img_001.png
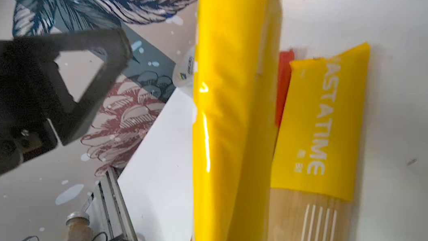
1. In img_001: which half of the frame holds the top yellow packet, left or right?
right
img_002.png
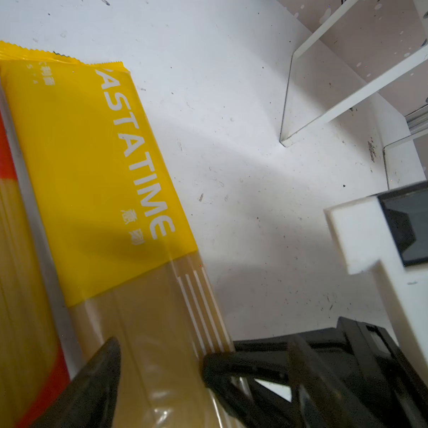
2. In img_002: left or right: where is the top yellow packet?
left
